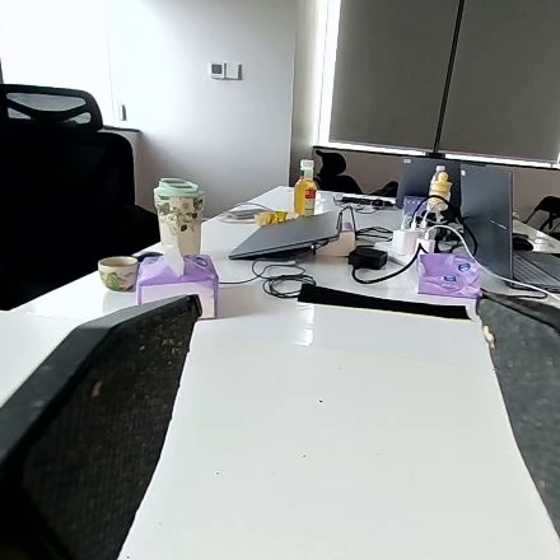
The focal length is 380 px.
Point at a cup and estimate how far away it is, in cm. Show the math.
Location: (178, 197)
Endpoints: (158, 217), (201, 217)
Apparent size = 201 - 158 = 43 px
Real size ≈ 7.7 cm
Distance = focal length * real size / apparent size = 380 * 7.7 / 43 = 68.0 cm
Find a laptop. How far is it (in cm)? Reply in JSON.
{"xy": [486, 187], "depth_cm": 86.2}
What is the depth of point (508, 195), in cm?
76.4
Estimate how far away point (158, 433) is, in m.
0.079
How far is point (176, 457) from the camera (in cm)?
30.9
